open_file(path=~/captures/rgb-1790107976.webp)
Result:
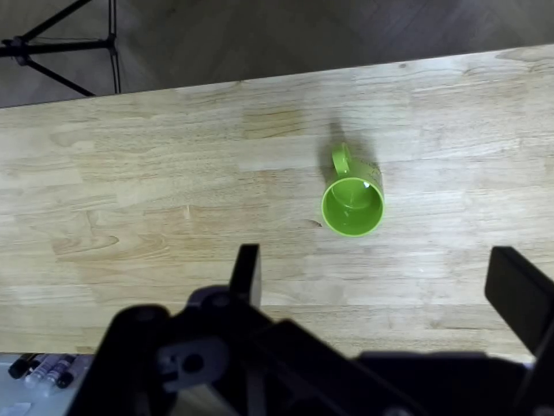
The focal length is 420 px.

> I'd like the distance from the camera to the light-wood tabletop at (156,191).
approximately 72.6cm
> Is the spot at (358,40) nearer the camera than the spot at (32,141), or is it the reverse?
the spot at (32,141)
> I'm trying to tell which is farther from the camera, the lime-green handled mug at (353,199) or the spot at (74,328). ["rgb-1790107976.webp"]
the spot at (74,328)
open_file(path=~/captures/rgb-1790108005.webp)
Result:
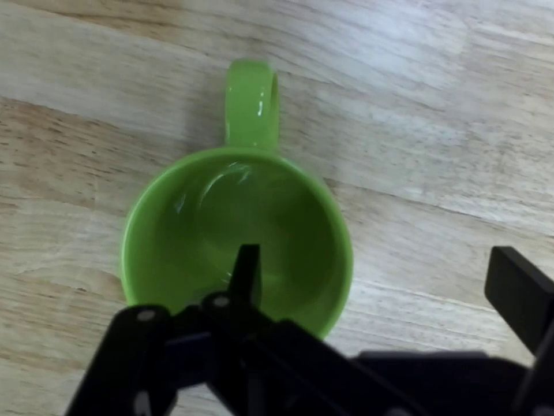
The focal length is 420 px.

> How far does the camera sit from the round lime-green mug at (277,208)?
approximately 23.9cm
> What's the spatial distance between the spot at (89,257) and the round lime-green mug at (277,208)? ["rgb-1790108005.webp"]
approximately 11.9cm
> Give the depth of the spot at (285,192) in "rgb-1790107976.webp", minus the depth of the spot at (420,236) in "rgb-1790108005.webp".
43.4cm
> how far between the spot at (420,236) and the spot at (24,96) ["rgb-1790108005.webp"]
approximately 24.0cm
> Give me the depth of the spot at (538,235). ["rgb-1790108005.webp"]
approximately 23.7cm
